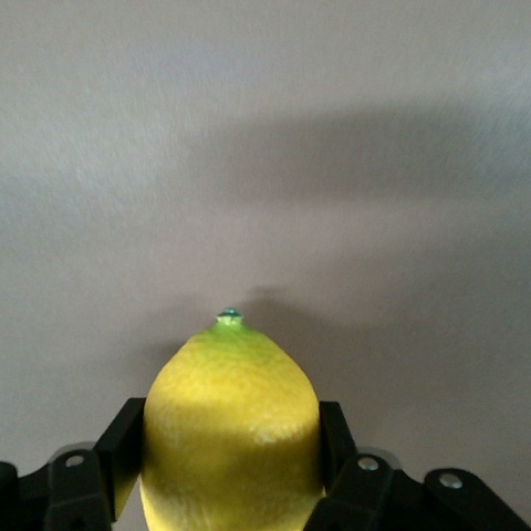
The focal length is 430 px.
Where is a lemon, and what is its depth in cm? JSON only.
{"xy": [230, 426], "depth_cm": 11.9}
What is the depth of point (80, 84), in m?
0.15
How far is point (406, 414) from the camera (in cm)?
18.3
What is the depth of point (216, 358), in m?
0.13
